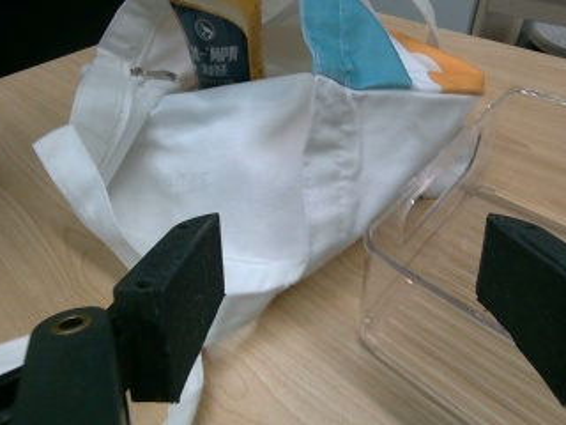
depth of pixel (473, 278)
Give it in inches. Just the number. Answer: 8.4
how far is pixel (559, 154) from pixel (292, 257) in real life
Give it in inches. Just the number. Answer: 9.3
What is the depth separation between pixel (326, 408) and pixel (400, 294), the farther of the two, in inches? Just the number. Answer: 1.4
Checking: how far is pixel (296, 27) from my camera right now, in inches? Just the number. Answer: 12.3
